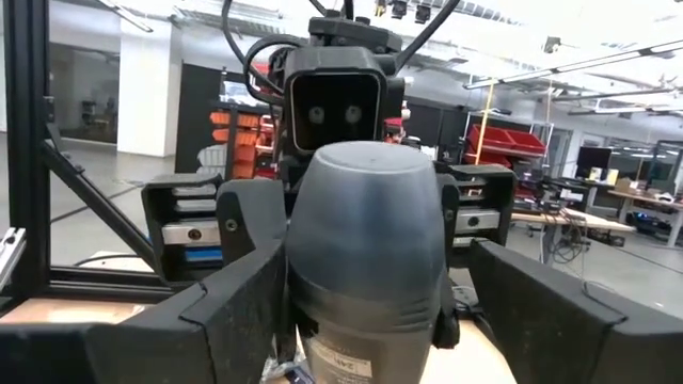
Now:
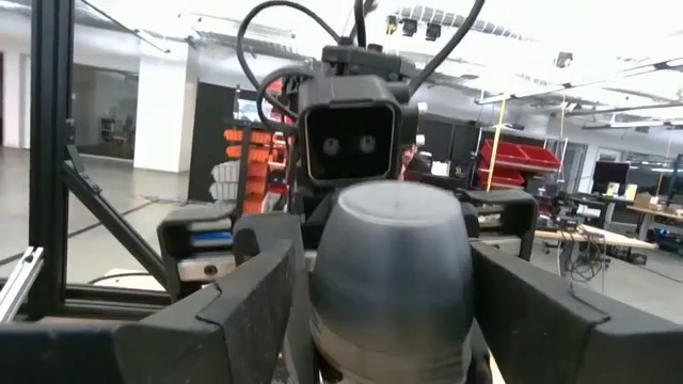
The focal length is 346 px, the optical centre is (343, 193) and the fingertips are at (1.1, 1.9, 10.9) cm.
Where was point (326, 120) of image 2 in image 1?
[312, 88]
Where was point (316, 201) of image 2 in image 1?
[301, 170]
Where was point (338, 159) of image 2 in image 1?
[323, 127]
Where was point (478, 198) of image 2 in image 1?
[458, 170]
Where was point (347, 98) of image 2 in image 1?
[333, 66]
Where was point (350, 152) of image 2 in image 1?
[335, 121]
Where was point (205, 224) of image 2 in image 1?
[189, 189]
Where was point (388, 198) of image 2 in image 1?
[365, 153]
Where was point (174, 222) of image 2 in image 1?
[158, 185]
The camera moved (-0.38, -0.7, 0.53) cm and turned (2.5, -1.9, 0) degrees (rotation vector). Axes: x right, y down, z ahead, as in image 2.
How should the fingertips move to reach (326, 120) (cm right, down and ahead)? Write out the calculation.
In image 1: (312, 88)
Lens distortion: small, but the point shifts too little to triangulate reliably
Depth ≈ 16.6 cm
Right of the camera = (x - centre x) × depth / focal length = (326 - 343) × 16.6 / 346 = -0.8 cm
Down from the camera = (y - centre y) × depth / focal length = (120 - 193) × 16.6 / 346 = -3.5 cm
From the fingertips = (right, down, depth) - fingertips = (-0.8, -3.5, 16.6) - (1.1, 1.9, 10.9) = (-1.9, -5.4, 5.7) cm
Between the fingers? no
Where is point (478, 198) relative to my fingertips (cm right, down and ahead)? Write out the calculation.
In image 1: (458, 170)
Lens distortion: small, but the point shifts too little to triangulate reliably
Depth ≈ 16.9 cm
Right of the camera = (x - centre x) × depth / focal length = (478 - 343) × 16.9 / 346 = 6.6 cm
Down from the camera = (y - centre y) × depth / focal length = (198 - 193) × 16.9 / 346 = 0.2 cm
From the fingertips = (right, down, depth) - fingertips = (6.6, 0.2, 16.9) - (1.1, 1.9, 10.9) = (5.5, -1.7, 6.0) cm
Between the fingers? no
